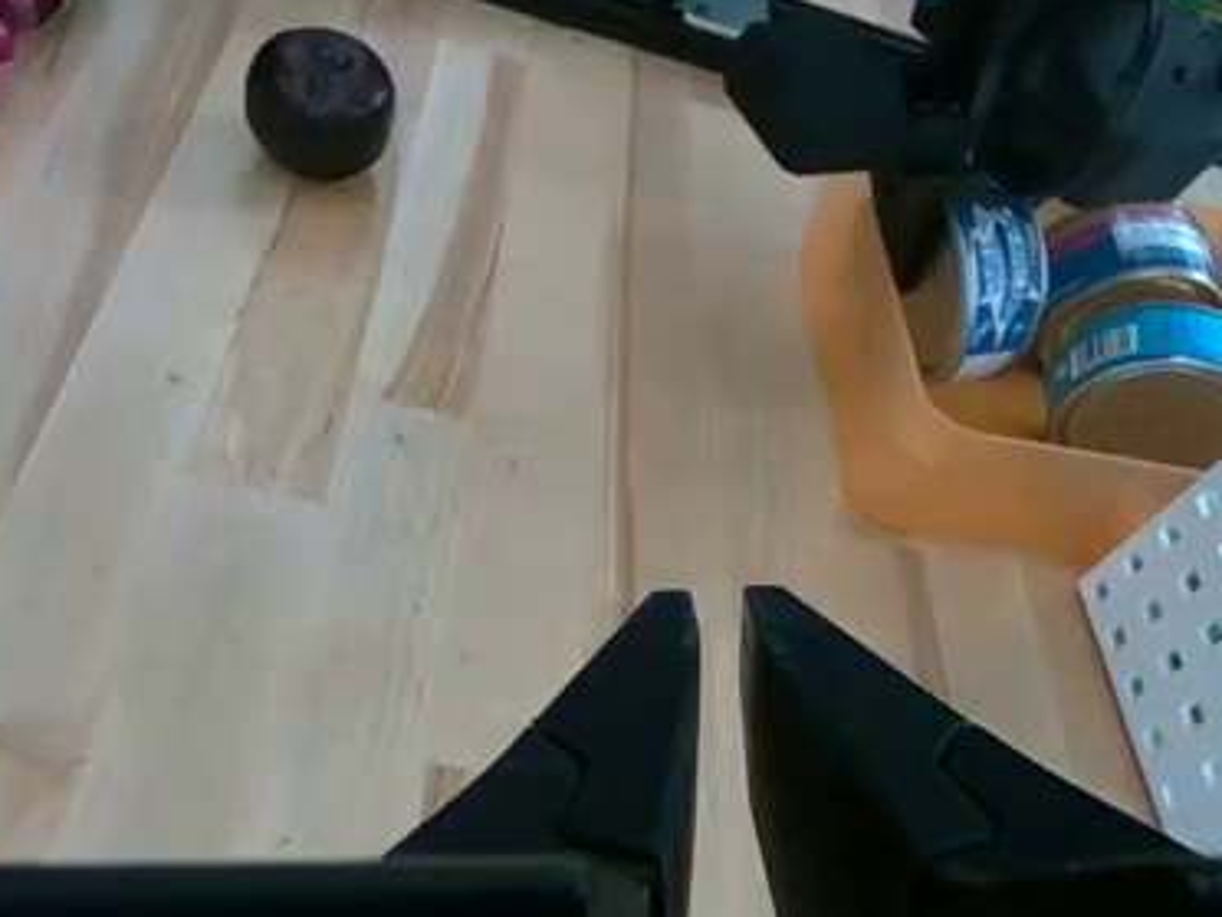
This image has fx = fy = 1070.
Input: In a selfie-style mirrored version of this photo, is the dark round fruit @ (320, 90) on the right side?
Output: Yes
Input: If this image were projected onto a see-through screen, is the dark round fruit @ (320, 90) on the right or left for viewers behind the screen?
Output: Right
